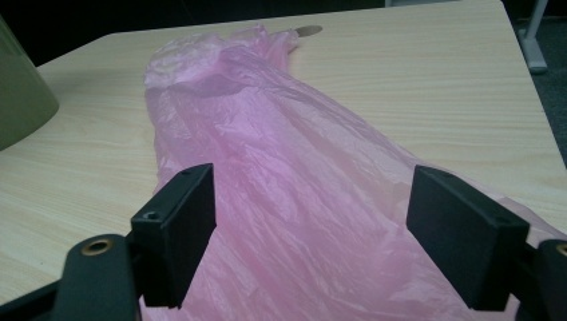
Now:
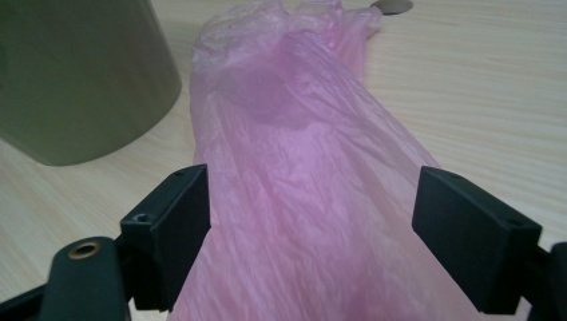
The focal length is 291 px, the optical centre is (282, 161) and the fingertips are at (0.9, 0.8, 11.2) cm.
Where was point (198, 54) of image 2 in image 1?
[149, 77]
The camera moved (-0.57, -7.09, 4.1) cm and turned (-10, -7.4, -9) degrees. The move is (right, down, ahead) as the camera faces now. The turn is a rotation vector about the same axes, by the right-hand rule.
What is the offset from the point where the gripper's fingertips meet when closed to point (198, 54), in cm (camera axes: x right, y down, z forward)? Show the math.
In image 1: (149, 77)
Lens distortion: small
Corrected for the turn = (149, 77) rotated by (10, 7.4, 9) degrees = (203, 6)
Parallax in y = 6 - 54 = -48 px
Pixels from centre = 6 - 161 = -155 px
Depth = (focal length * move down - pixels from centre * move ahead) / parallax = (291 * (-7.09) - (-155) * 4.1) / (-48) = (-2063.19 - (-635.5)) / (-48) = -1427.69 / (-48) = 29.7 cm
Right of the camera = (x - centre x) * depth / focal length = (198 - 282) * 29.7 / 291 = -8.6 cm
Down from the camera = (y - centre y) * depth / focal length = (54 - 161) * 29.7 / 291 = -10.9 cm
Offset = (right, down, depth) - fingertips = (-8.6, -10.9, 29.7) - (0.9, 0.8, 11.2) = (-9.5, -11.7, 18.5) cm
Would the fingertips close on that exact spot? no
